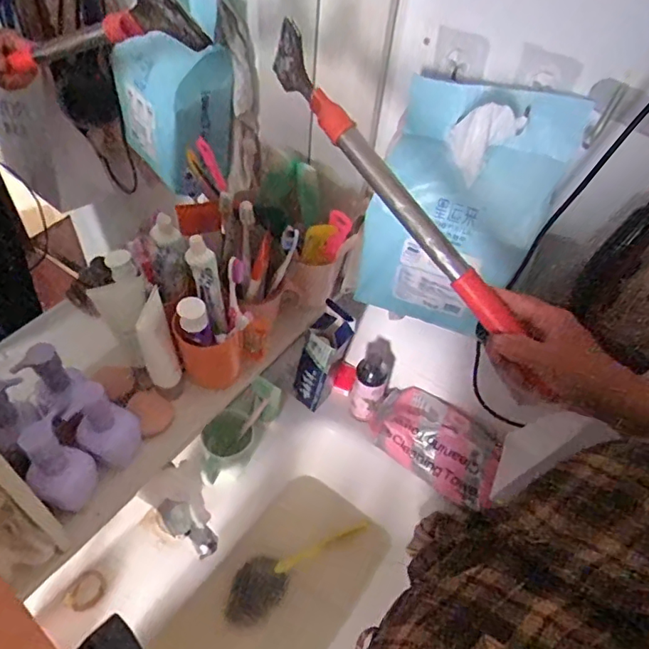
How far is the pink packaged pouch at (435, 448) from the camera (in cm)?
89.6
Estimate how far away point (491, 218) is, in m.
0.53
